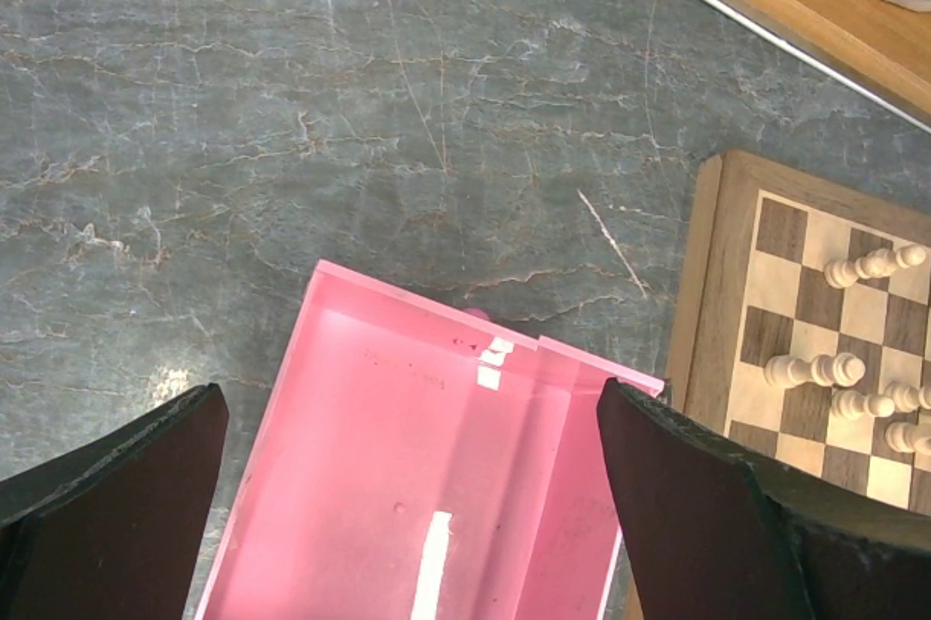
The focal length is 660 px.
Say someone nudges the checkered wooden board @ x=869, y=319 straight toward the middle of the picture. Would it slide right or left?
left

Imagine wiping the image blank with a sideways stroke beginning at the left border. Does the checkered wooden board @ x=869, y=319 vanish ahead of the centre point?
no

